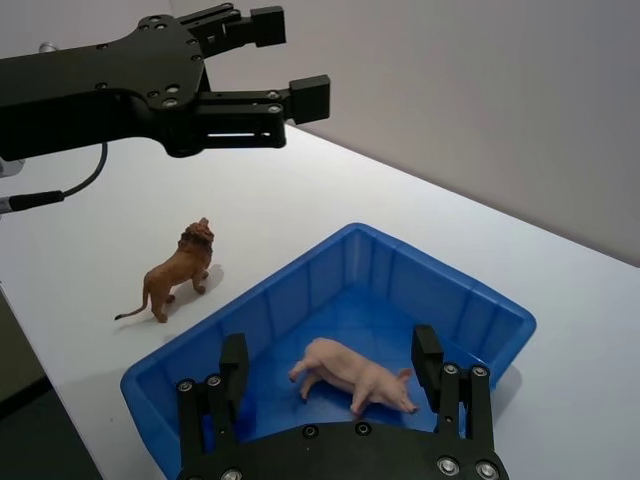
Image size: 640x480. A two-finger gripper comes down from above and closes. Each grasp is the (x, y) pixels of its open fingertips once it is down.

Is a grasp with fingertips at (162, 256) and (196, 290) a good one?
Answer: Yes

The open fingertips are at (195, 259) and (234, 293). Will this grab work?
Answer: No

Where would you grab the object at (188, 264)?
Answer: [[161, 253], [204, 284]]

